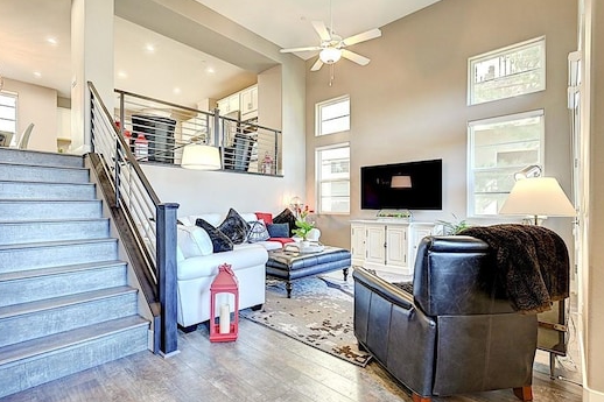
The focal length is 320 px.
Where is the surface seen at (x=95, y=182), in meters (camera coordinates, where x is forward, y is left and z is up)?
(3.48, 2.31, 0.21)

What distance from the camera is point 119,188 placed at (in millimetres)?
3271

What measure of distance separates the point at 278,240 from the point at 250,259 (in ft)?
7.91

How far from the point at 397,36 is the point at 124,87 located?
713cm

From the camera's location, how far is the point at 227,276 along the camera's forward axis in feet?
9.10

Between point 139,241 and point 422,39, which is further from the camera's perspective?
point 422,39

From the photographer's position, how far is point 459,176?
17.0 ft

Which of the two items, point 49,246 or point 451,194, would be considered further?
point 451,194

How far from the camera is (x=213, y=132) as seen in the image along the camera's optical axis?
19.4ft

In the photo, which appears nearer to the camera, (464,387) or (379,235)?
(464,387)

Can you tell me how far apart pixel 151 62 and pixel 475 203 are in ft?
23.5

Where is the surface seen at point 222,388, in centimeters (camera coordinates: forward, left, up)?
(197, 50, -117)

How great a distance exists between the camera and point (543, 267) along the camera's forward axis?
1804 mm

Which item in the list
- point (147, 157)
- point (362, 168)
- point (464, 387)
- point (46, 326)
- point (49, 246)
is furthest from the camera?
point (362, 168)

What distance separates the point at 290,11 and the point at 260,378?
5.80 m

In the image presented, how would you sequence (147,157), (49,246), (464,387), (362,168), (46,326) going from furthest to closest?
(362,168)
(147,157)
(49,246)
(46,326)
(464,387)

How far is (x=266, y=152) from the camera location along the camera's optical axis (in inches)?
281

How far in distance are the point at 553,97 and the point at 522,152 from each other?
75 centimetres

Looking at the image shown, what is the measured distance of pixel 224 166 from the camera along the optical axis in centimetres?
595

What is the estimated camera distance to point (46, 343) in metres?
2.03

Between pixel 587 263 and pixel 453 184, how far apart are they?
3.41m

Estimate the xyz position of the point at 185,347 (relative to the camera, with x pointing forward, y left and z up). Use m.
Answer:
(2.50, 0.93, -1.17)

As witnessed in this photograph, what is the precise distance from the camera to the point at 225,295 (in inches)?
114
